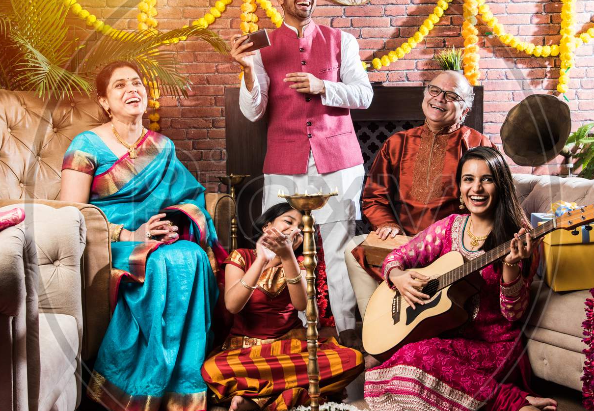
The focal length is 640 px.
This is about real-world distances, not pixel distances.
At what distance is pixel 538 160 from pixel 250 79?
154cm

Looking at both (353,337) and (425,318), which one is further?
(353,337)

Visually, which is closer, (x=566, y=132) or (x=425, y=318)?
(x=425, y=318)

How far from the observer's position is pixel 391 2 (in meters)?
4.61

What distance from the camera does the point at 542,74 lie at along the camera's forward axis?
4.78 meters

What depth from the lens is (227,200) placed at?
3.08m

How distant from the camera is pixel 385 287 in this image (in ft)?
8.19

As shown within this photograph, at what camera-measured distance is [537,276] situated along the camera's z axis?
8.55 ft

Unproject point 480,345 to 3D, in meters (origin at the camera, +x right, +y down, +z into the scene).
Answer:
(0.66, 0.51, 2.30)

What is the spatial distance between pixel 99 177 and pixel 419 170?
4.77 ft

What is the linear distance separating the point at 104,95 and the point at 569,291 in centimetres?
218

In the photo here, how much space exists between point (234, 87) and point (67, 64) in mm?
1090

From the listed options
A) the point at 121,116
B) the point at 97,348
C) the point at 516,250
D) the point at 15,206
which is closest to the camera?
the point at 15,206

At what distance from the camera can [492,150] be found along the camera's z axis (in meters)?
2.32

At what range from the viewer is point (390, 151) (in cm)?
311

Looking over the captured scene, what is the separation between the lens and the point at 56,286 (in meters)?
2.10

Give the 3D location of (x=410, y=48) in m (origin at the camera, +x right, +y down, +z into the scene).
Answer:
(0.82, -1.13, 4.64)

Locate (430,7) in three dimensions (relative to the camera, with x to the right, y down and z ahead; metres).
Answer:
(0.96, -1.43, 4.64)

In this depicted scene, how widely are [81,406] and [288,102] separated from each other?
1720 mm

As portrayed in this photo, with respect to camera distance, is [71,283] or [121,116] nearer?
[71,283]

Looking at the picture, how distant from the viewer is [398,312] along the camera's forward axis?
2.34 metres

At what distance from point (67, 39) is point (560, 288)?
137 inches

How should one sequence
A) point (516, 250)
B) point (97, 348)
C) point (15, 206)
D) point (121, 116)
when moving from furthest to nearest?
1. point (121, 116)
2. point (97, 348)
3. point (516, 250)
4. point (15, 206)
